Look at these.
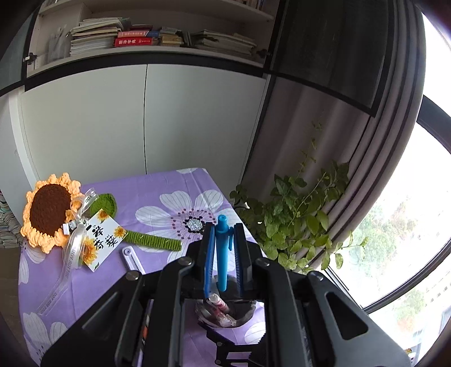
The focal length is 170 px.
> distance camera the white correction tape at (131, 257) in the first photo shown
~26.2cm.
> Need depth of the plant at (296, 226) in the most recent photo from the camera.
~61.5cm.
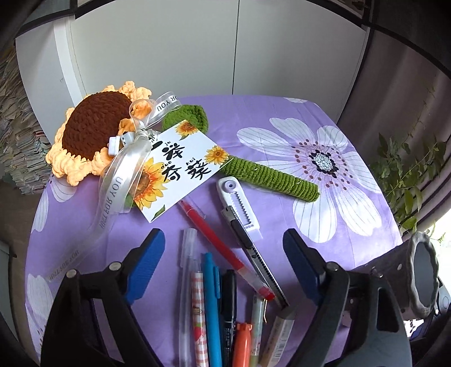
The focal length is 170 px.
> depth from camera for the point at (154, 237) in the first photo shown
~30.2cm.
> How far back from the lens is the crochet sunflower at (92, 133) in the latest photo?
~17.0cm.
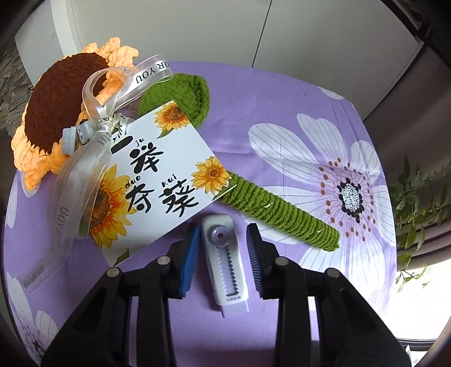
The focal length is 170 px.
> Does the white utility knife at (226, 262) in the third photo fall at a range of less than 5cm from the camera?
No.
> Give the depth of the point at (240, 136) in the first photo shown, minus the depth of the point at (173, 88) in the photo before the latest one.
35.7cm.
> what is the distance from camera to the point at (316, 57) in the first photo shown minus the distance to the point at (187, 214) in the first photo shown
~6.6cm.
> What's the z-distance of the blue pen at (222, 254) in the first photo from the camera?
~12.7cm.
